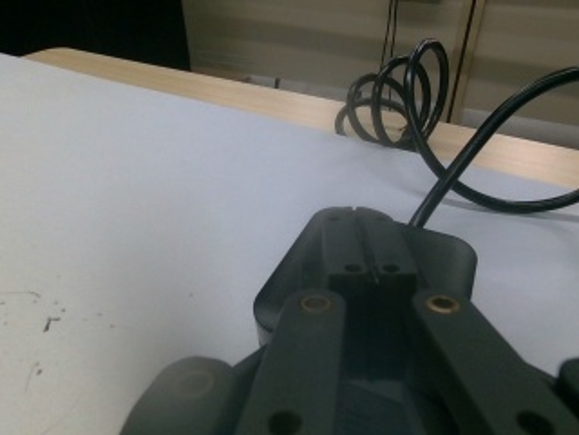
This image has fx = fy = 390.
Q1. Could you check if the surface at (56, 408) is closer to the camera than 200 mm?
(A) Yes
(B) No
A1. (A)

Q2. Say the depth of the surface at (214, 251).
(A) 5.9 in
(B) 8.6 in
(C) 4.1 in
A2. (B)

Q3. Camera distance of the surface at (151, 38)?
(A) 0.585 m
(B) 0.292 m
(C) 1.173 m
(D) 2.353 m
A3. (C)

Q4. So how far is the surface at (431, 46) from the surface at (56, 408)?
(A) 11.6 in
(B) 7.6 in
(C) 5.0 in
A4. (A)

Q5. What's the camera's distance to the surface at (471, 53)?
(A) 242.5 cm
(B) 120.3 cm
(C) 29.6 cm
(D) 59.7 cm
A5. (B)

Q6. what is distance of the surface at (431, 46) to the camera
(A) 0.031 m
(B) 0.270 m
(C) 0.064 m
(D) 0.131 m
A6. (B)

